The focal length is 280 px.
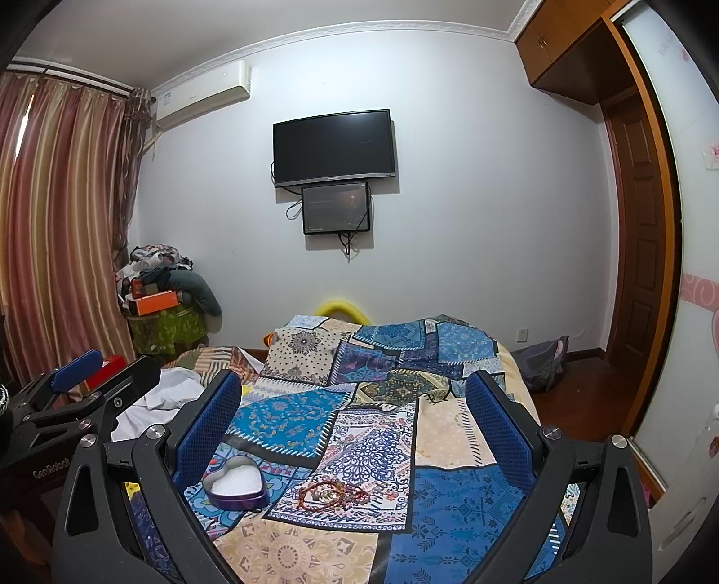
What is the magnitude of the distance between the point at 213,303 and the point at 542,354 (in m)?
2.16

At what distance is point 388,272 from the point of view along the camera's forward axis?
1.65 meters

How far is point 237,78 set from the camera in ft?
4.36

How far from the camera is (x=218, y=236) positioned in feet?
5.70

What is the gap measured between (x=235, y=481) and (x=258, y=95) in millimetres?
2096

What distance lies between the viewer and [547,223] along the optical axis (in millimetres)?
1431

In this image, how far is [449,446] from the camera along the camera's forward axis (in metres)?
0.39

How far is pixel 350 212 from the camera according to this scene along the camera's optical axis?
1525 mm

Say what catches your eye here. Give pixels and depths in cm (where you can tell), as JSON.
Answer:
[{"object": "bed", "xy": [450, 516], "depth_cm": 22.5}, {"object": "wooden door", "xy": [637, 251]}]

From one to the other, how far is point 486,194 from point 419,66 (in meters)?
0.98

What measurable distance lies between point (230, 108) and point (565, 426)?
9.620 feet

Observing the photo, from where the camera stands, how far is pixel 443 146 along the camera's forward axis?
143.3 cm

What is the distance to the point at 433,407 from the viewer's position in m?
0.51

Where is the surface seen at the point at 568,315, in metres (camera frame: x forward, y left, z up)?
(1.541, -1.574, -0.128)

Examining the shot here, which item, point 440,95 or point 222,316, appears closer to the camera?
point 440,95

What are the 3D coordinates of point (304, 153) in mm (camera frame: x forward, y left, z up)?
(1483, 271, 855)

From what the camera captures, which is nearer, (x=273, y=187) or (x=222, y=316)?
(x=273, y=187)

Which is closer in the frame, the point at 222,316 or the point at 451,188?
the point at 451,188
